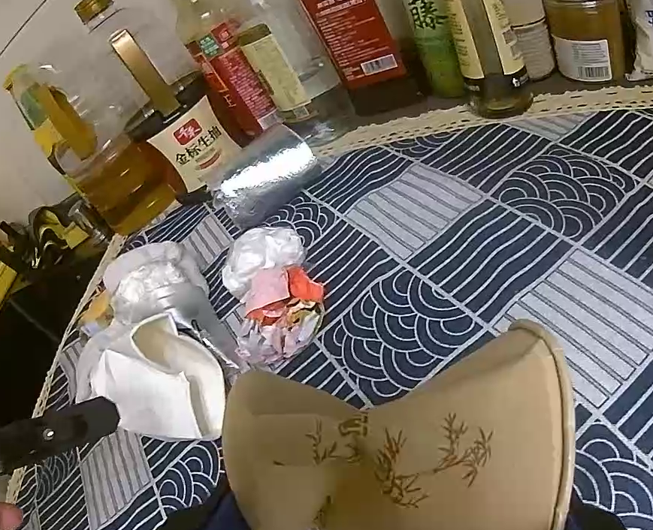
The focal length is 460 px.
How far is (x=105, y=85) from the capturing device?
1.449 ft

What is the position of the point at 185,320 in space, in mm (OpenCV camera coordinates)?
(-86, 31, 271)

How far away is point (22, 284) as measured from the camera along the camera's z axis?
72.2 centimetres

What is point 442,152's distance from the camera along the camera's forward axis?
0.345 meters

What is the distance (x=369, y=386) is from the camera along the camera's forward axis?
0.237 metres

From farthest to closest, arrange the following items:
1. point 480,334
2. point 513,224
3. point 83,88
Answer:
1. point 83,88
2. point 513,224
3. point 480,334

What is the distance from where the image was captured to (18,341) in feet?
2.421

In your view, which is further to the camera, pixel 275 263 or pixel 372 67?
pixel 372 67

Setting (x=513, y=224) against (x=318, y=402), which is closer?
(x=318, y=402)

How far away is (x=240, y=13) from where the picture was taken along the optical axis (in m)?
0.357

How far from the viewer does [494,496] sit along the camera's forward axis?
7.9 centimetres

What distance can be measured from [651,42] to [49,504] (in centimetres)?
63.0

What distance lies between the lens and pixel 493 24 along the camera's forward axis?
0.950 feet

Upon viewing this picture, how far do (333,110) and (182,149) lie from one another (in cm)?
15.0

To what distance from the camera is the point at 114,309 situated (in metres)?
0.316

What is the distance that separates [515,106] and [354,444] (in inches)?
12.66

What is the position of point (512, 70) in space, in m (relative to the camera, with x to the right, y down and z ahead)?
(0.133, -0.154, 0.311)

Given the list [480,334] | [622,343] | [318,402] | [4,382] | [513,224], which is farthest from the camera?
[4,382]

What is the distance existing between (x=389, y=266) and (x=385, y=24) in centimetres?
22.4

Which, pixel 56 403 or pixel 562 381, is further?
pixel 56 403

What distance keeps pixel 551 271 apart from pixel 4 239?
34.08 inches

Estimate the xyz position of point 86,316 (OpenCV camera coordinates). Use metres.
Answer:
(-0.240, 0.040, 0.414)

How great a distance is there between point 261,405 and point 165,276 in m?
0.232
